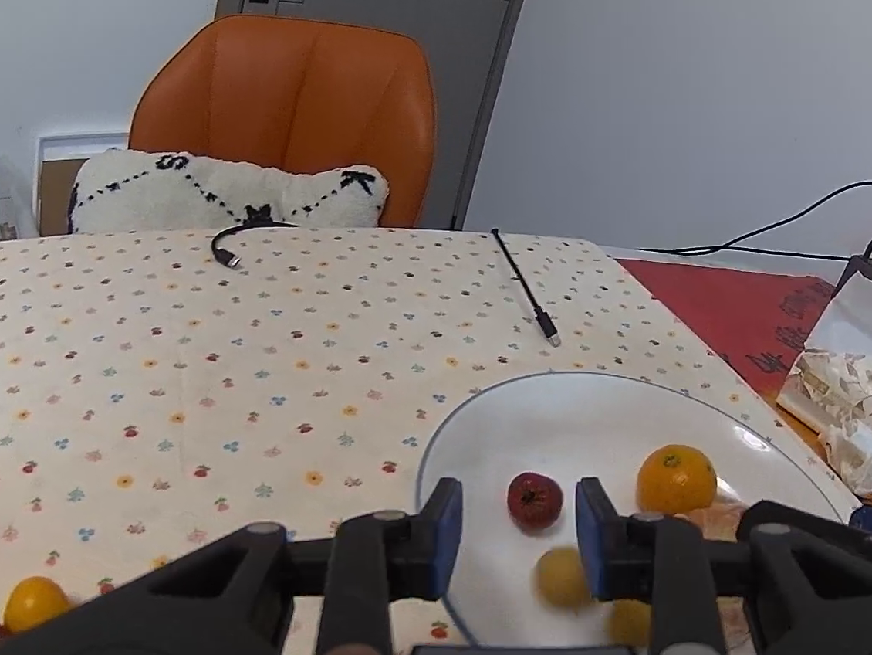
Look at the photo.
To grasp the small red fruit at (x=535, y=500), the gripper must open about 24 millimeters.
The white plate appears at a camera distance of 265 millimeters.
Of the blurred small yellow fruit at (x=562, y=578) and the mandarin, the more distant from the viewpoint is the mandarin.
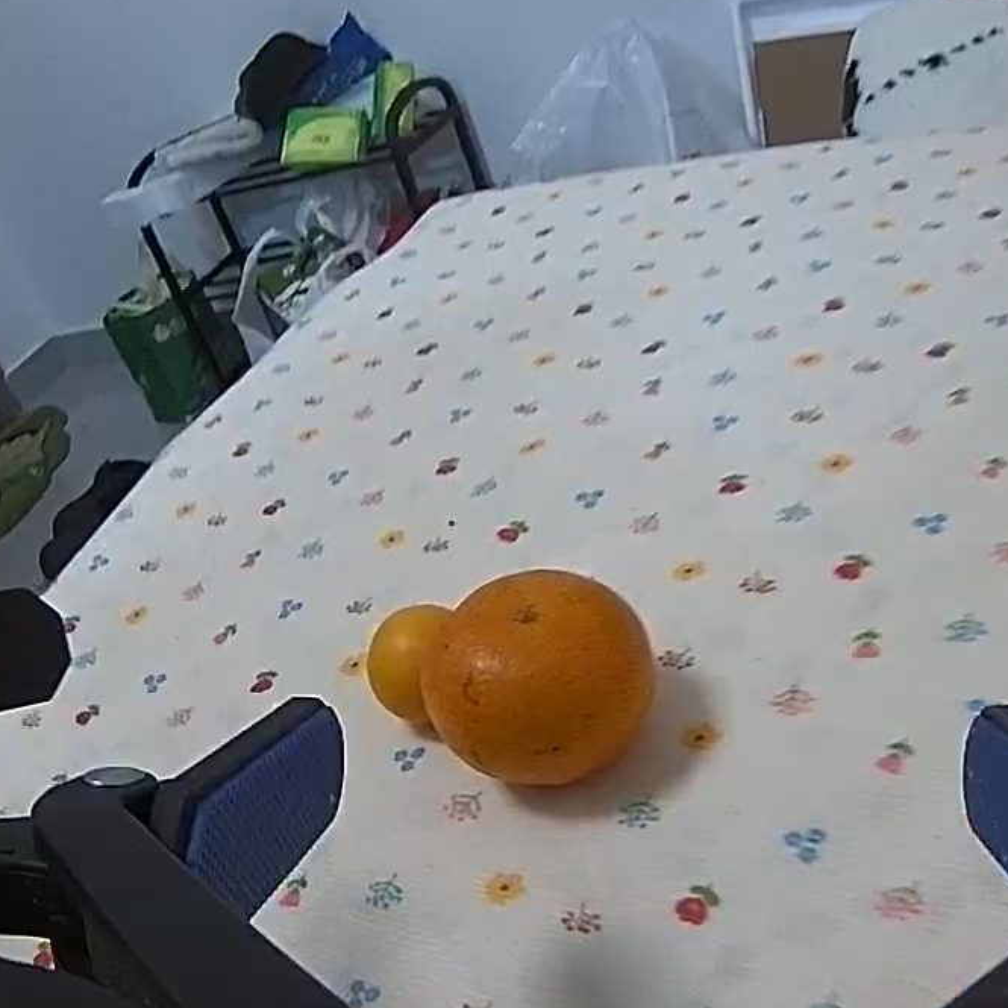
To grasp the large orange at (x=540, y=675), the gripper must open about 41 millimeters.
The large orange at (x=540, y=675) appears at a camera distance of 198 millimeters.
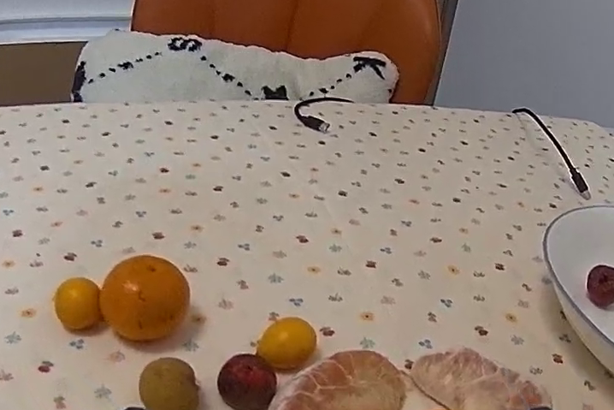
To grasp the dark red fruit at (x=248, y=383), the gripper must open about 26 millimeters.
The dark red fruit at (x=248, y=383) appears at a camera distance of 269 millimeters.
